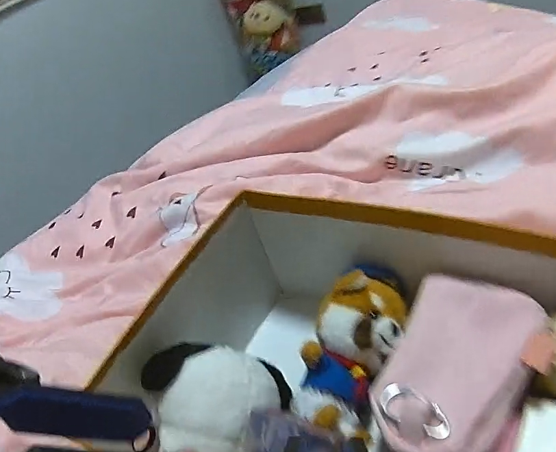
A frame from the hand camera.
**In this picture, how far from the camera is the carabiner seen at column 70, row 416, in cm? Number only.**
16.1

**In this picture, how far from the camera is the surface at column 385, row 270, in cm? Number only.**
35.9

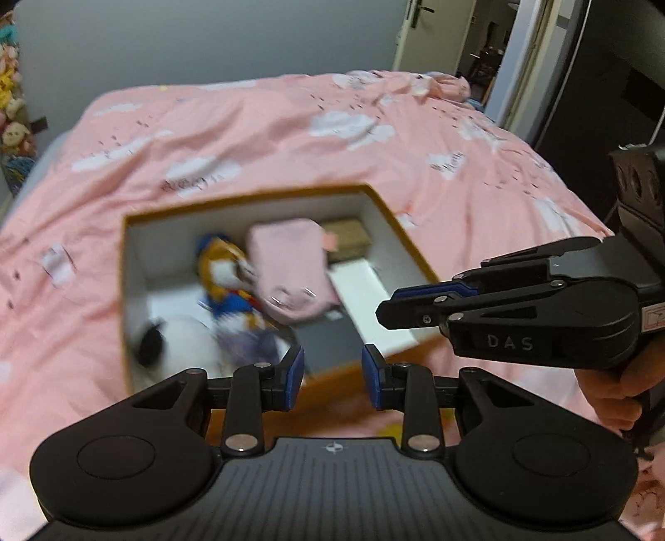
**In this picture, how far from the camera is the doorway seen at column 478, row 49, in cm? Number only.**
326.6

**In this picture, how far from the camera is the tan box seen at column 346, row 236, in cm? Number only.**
39.0

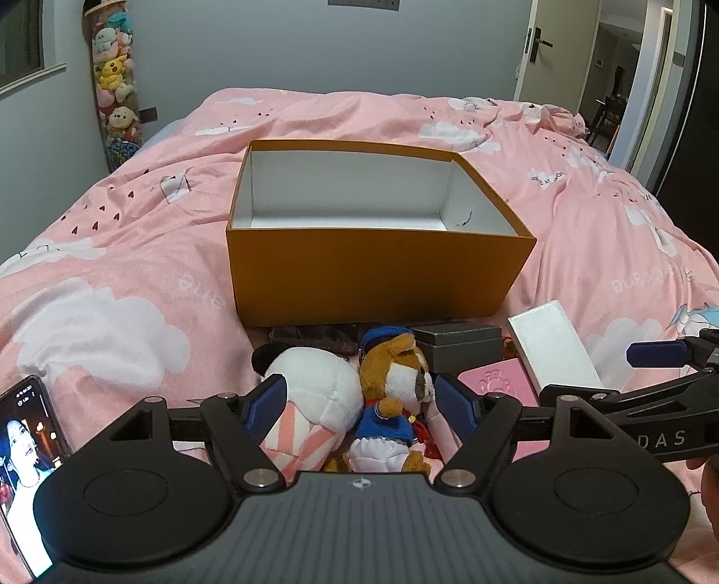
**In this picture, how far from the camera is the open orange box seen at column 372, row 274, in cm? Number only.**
29.5

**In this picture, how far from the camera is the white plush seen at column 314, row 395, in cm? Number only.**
22.5

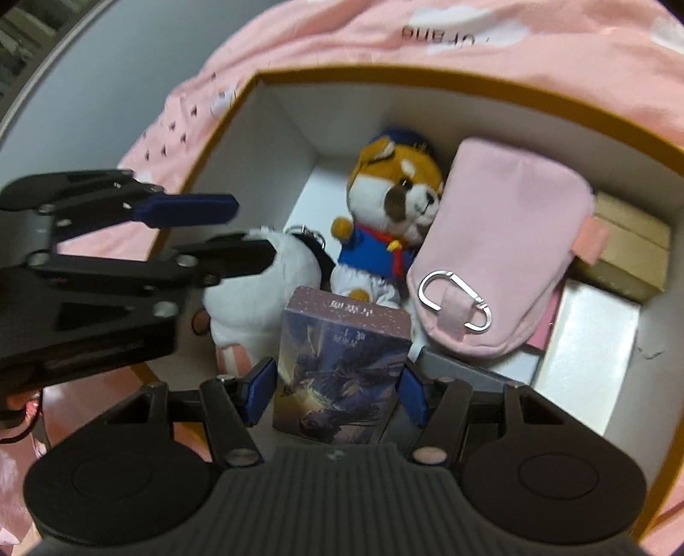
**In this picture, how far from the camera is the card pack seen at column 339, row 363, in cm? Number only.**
11.5

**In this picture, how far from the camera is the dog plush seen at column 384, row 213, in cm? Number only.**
18.1

